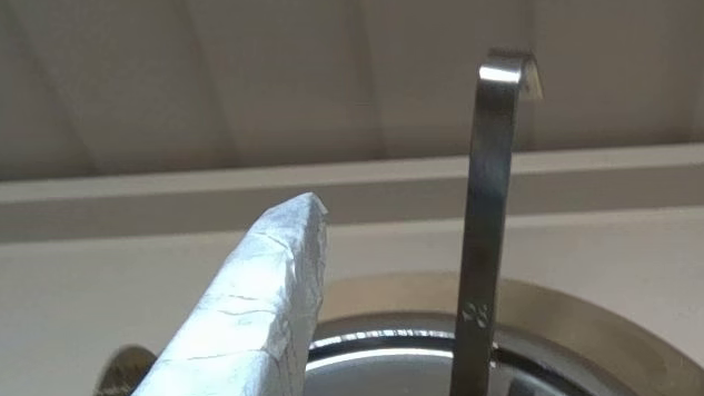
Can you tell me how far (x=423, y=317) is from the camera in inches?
11.15

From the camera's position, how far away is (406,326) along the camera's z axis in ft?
0.922

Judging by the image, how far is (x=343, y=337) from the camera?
281 millimetres

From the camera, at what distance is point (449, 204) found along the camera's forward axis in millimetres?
372
